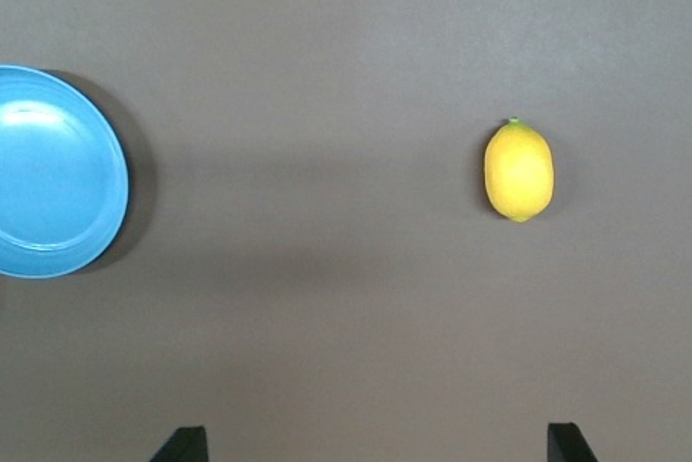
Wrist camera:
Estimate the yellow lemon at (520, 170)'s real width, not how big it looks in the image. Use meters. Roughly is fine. 0.06
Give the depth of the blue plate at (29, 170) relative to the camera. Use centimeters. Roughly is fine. 54
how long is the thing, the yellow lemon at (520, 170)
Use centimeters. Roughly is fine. 9
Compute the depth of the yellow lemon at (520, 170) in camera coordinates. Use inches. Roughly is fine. 20
